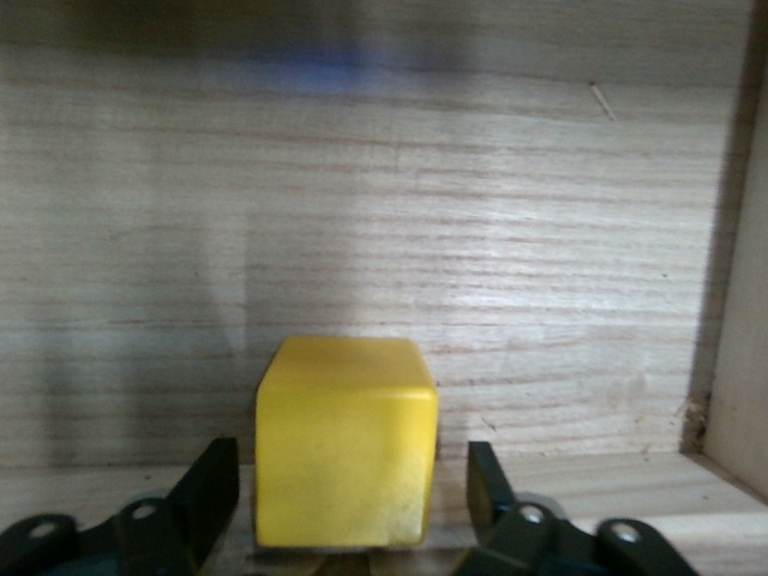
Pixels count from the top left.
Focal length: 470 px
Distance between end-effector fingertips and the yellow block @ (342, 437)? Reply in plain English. 4.1 cm from the fingertips.
